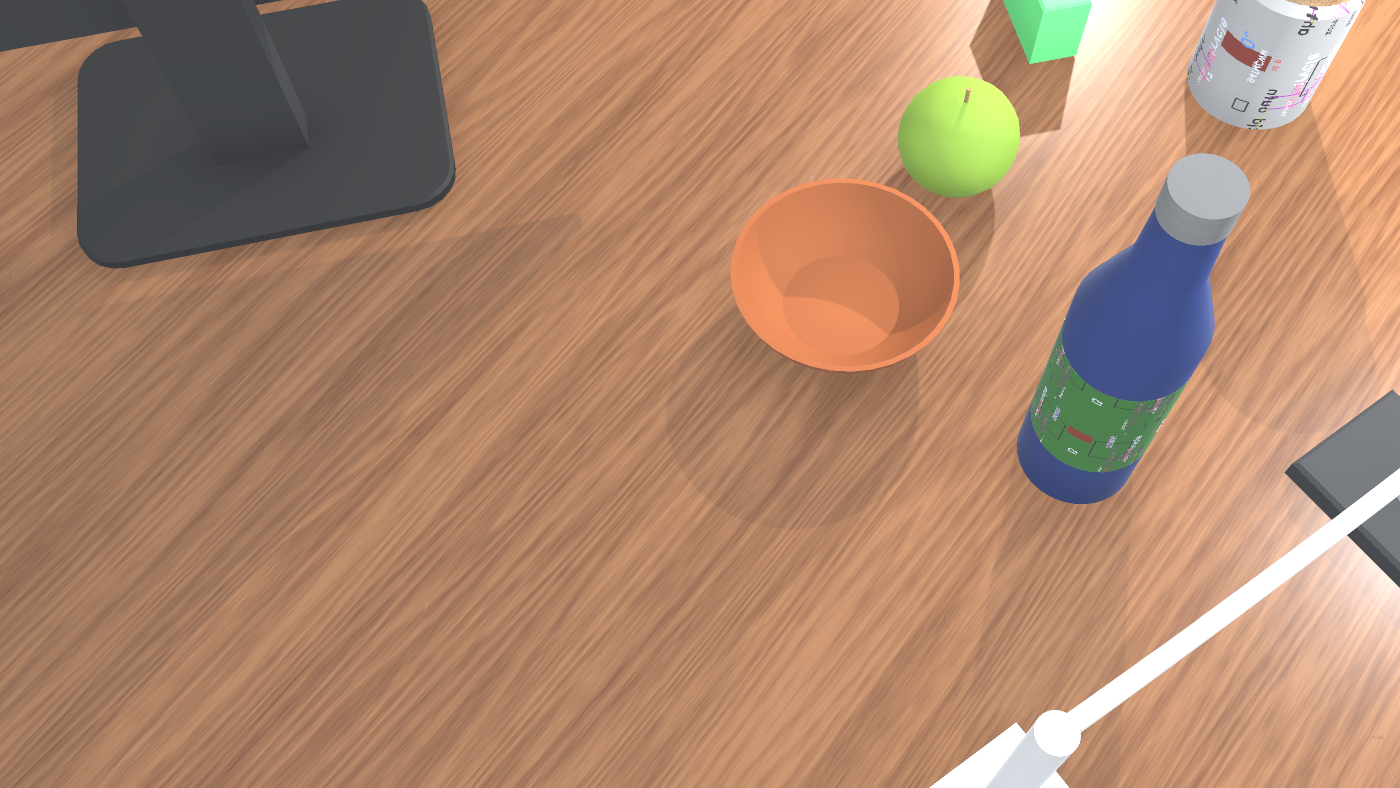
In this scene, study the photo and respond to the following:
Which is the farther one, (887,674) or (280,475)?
(280,475)

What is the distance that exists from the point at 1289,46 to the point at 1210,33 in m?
0.051

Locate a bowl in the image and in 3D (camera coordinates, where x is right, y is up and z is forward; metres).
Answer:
(845, 275), at (0.081, 0.066, 0.751)

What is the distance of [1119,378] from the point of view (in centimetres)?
57.3

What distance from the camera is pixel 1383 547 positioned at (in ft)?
2.153

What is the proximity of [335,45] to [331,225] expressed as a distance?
13.2 centimetres

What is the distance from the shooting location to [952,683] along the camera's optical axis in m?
0.647

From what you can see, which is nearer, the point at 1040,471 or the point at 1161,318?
the point at 1161,318

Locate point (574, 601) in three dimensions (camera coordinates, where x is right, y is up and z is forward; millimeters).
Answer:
(-63, -104, 673)

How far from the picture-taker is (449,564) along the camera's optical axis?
2.244 feet

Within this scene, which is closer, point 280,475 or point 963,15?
point 280,475

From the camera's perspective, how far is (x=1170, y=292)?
1.751ft

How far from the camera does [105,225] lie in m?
0.777

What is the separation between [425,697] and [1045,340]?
37.5 cm

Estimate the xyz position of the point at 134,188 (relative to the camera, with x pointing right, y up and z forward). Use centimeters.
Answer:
(-33.2, 12.1, 78.8)

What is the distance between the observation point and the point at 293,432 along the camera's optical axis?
0.722 metres

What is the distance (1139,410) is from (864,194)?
21.6 centimetres

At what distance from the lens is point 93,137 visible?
0.807 meters
